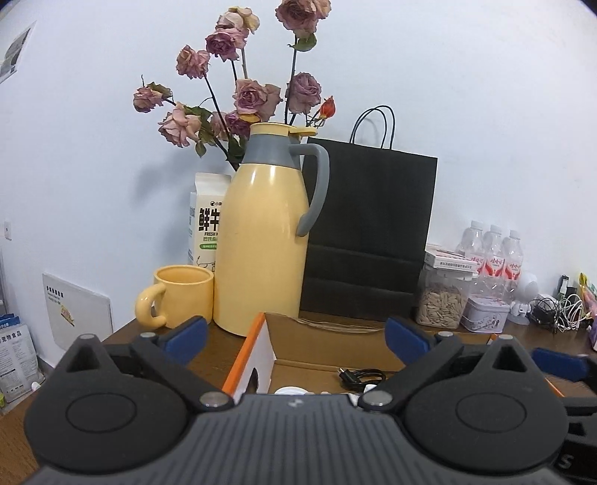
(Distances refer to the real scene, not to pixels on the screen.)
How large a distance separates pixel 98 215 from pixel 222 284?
1.950 feet

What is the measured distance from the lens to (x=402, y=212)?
48.9 centimetres

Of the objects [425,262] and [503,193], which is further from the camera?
[503,193]

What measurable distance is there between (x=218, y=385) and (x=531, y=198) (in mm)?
821

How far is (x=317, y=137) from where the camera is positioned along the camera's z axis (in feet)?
1.93

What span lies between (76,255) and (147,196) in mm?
387

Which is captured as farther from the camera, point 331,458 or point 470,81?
point 470,81

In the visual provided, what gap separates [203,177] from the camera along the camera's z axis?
47.7cm

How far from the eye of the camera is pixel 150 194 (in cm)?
65.9

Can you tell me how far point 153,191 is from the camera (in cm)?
65.7

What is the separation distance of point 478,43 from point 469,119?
0.865 feet

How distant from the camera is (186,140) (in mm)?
415

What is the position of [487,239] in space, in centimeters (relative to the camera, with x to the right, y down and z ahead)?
(46.6, -2.4, 56.9)

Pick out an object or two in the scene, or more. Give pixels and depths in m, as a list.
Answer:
- yellow mug [179,295]: 0.371 m
- milk carton [205,224]: 0.465 m
- open cardboard box [328,341]: 0.330 m
- yellow thermos jug [261,231]: 0.375 m
- black paper bag [369,231]: 0.507 m

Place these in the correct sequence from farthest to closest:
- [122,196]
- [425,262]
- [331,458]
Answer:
[122,196] → [425,262] → [331,458]

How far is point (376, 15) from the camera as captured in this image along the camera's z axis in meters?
0.51

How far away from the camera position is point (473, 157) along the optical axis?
0.55m

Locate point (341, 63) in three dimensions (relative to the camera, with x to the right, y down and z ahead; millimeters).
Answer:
(106, -439, 549)
